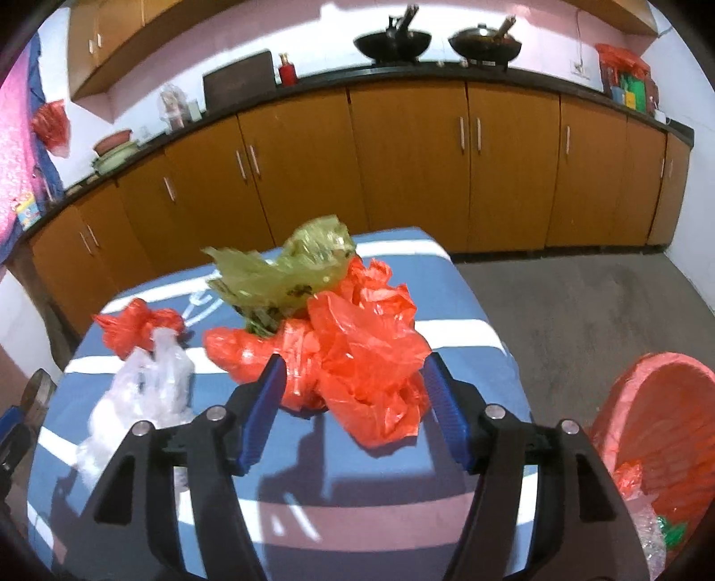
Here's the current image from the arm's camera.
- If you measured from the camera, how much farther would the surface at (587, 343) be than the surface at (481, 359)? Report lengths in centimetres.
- I'd say 48.0 centimetres.
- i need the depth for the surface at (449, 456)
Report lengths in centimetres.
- 12.9 centimetres, roughly.
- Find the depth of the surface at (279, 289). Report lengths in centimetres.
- The depth is 15.2 centimetres.
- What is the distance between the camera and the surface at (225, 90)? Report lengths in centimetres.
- 102.7 centimetres from the camera.
